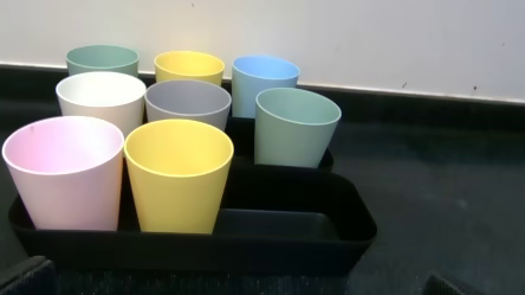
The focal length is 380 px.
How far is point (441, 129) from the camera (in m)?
0.532
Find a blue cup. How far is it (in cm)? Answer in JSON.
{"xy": [259, 79], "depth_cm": 39.5}
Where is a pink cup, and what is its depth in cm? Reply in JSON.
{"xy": [63, 152], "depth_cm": 28.1}
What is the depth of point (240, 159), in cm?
40.9
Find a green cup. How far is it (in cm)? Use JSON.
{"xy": [289, 122], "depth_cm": 31.4}
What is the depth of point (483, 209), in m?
0.394
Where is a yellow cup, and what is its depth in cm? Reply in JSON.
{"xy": [177, 149], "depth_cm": 29.4}
